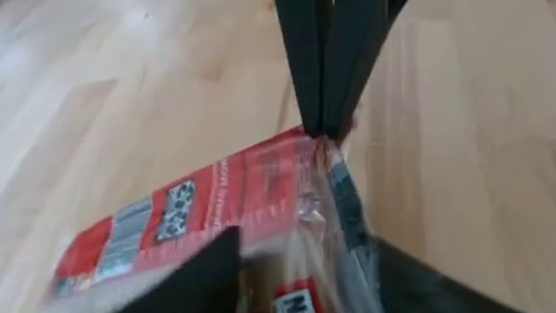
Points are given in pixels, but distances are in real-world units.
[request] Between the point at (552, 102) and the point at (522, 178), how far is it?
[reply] 1.9 inches.
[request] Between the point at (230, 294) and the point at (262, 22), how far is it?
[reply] 10.3 inches.
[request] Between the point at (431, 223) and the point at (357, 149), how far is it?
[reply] 2.1 inches.
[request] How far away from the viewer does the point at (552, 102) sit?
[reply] 7.3 inches.
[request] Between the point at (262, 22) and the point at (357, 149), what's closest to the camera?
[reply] The point at (357, 149).
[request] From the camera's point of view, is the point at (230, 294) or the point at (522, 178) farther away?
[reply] The point at (522, 178).
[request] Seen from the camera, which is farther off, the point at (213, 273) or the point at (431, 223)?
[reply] The point at (431, 223).
